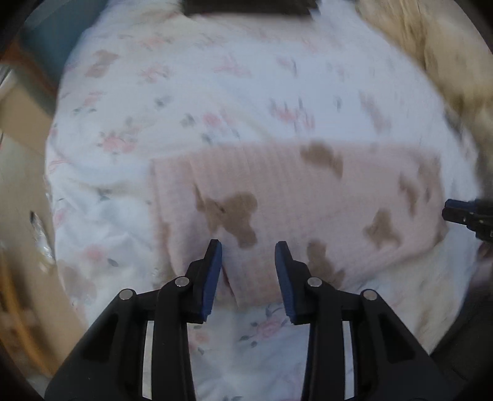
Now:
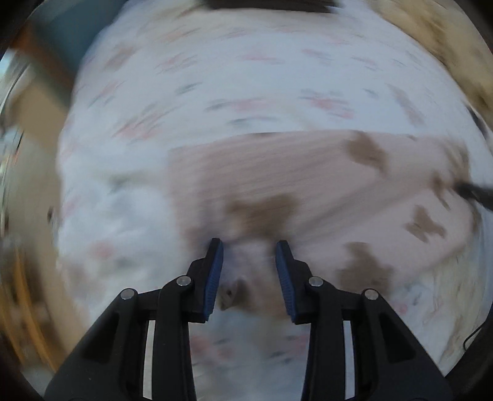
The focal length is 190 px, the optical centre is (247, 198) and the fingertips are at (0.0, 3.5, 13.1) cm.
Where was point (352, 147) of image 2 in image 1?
[313, 157]
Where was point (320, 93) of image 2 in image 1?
[287, 104]
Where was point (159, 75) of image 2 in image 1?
[137, 86]
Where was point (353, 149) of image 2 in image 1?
[314, 159]
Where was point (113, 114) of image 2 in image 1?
[96, 126]
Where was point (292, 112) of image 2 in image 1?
[259, 123]
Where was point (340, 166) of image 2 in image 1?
[300, 175]
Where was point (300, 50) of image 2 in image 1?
[271, 59]
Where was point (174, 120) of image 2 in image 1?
[152, 133]
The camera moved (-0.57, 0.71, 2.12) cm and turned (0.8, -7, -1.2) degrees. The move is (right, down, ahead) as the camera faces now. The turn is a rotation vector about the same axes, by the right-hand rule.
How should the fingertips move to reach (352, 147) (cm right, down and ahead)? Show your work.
Same point in image 1: (313, 157)
Lens distortion: too large to triangulate
Estimated depth ≈ 14.5 cm
Right of the camera ≈ 9.2 cm
Down from the camera ≈ -4.6 cm
Offset = (right, down, depth) − fingertips = (9.2, -4.6, 14.5) − (0.0, 3.5, 13.1) = (9.2, -8.1, 1.4) cm
Between the fingers? no
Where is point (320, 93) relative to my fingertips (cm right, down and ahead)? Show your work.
Same point in image 1: (287, 104)
Lens distortion: too large to triangulate
Estimated depth ≈ 17.5 cm
Right of the camera ≈ 8.0 cm
Down from the camera ≈ -11.6 cm
Offset = (right, down, depth) − fingertips = (8.0, -11.6, 17.5) − (0.0, 3.5, 13.1) = (8.0, -15.1, 4.4) cm
Between the fingers? no
